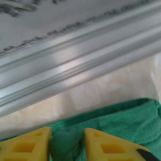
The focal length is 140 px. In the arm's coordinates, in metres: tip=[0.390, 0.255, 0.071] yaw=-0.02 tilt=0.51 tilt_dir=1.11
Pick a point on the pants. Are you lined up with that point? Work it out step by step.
Pants: pixel (121, 128)
Where the gripper would land: (68, 134)
Offset right in the image ≈ 0.059 m
Offset up in the image ≈ -0.008 m (as if seen from straight overhead; perspective puts the point's pixel above the landing spot)
Image right, in the arm's axes = (cos(yaw), sin(yaw)) = (cos(-0.02), sin(-0.02)) = (1.000, -0.020)
Image up, in the arm's axes = (-sin(yaw), cos(yaw)) = (0.020, 1.000)
Move = offset right · image right + offset up · image up = 0.059 · (1.000, -0.020) + (-0.008) · (0.020, 1.000) = (0.059, -0.009) m
New position = tip + move = (0.390, 0.255) + (0.059, -0.009) = (0.449, 0.246) m
Distance to move = √(0.059² + (-0.009)²) = 0.060 m
Lined up (within 0.02 m)? 0.060 ≥ 0.02, so no
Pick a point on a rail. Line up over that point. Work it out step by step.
Rail: pixel (63, 72)
Where the gripper would land: (68, 134)
Offset right in the image ≈ 0.008 m (as if seen from straight overhead; perspective puts the point's pixel left of the landing spot)
Offset up in the image ≈ 0.048 m
Image right, in the arm's axes = (cos(yaw), sin(yaw)) = (cos(-0.02), sin(-0.02)) = (1.000, -0.020)
Image up, in the arm's axes = (-sin(yaw), cos(yaw)) = (0.020, 1.000)
Move = offset right · image right + offset up · image up = 0.008 · (1.000, -0.020) + 0.048 · (0.020, 1.000) = (0.009, 0.048) m
New position = tip + move = (0.390, 0.255) + (0.009, 0.048) = (0.399, 0.303) m
Distance to move = √(0.009² + 0.048²) = 0.049 m
Lined up to begin with (within 0.02 m)? 0.049 ≥ 0.02, so no
